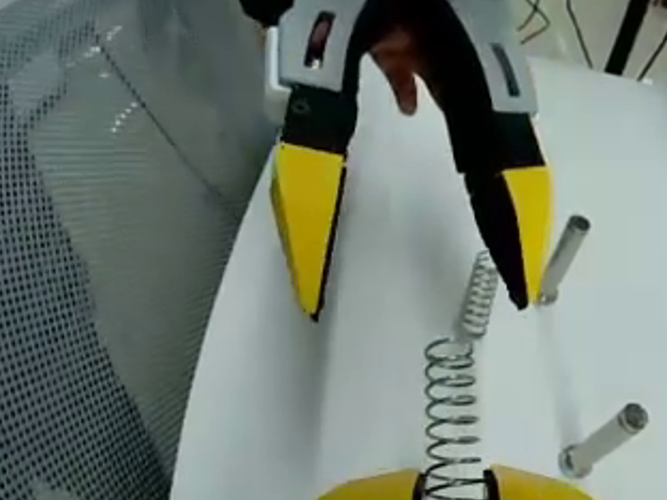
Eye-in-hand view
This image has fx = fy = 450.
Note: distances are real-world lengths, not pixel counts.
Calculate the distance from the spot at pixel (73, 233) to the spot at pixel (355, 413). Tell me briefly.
~165 mm
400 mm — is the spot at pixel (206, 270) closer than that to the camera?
yes
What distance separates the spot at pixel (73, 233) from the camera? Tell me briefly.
Roughly 204 mm from the viewpoint.
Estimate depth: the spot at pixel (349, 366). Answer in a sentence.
Its depth is about 212 mm.
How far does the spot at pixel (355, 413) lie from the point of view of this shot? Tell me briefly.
Roughly 195 mm.
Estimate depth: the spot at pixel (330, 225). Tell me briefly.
Roughly 130 mm from the viewpoint.
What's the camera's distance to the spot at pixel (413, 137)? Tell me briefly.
Close to 341 mm.
